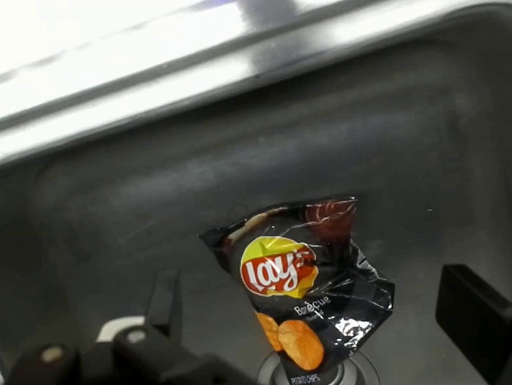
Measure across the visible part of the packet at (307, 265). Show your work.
True size ≈ 12.4 cm
Edges: (271, 207), (358, 348)
Apparent size = sqrt((358 - 271)^2 + (348 - 207)^2) = 166 px
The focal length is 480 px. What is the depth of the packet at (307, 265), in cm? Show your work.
Distance = focal length * true size / apparent size = 480 * 12.4 / 166 = 35.9 cm
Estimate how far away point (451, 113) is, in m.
0.34
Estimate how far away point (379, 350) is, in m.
0.42
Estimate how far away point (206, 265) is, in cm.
40.7
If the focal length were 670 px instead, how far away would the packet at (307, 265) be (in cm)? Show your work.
Distance = focal length * true size / apparent size = 670 * 12.4 / 166 = 50.0 cm
